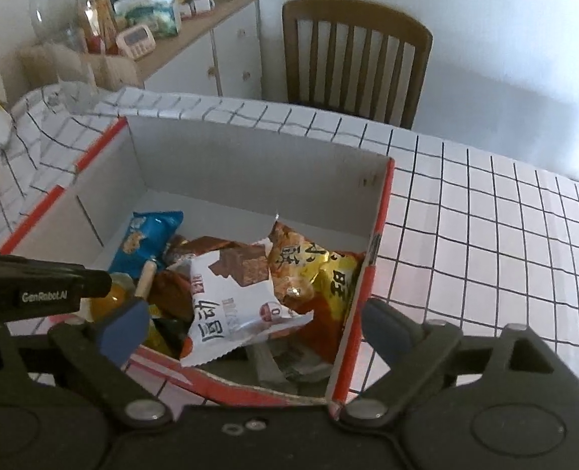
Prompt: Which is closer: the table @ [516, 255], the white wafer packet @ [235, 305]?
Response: the white wafer packet

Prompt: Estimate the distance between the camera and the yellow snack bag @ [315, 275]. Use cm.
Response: about 24.5cm

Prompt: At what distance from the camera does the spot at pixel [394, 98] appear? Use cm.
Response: about 98.3cm

